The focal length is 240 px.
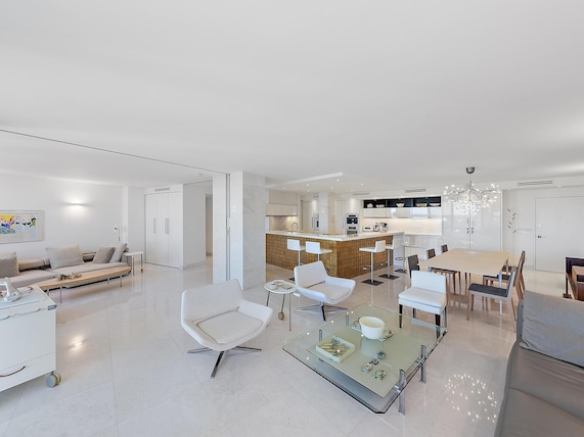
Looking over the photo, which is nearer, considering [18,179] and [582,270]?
[582,270]

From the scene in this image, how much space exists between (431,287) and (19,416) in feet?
14.0

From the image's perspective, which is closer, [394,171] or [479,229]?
[394,171]

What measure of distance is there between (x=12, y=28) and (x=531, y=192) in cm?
952

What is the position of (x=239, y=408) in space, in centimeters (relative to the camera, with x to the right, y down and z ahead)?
(-41, 150, 192)

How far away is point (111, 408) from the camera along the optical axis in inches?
76.3

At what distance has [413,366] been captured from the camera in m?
1.97

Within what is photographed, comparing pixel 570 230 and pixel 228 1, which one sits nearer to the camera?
pixel 228 1

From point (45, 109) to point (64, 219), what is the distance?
210 inches

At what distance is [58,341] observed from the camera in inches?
116

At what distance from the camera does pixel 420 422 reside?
177 cm

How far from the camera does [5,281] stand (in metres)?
2.39

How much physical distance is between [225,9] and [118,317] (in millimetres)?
4213

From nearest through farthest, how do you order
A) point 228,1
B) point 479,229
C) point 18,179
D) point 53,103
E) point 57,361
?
point 228,1
point 53,103
point 57,361
point 18,179
point 479,229

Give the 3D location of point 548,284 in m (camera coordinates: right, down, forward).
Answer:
(5.58, 1.43, 5.18)

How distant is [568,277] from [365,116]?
5257 millimetres

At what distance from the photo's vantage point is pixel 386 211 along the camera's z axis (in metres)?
8.87

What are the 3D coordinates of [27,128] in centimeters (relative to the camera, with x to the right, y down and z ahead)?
(-282, -96, 263)

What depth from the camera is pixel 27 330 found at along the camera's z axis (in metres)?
2.15

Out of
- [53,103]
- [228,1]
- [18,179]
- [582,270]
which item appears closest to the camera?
[228,1]

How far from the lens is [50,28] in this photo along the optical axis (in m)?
1.23

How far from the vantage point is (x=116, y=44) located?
1335mm

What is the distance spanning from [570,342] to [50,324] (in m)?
4.40
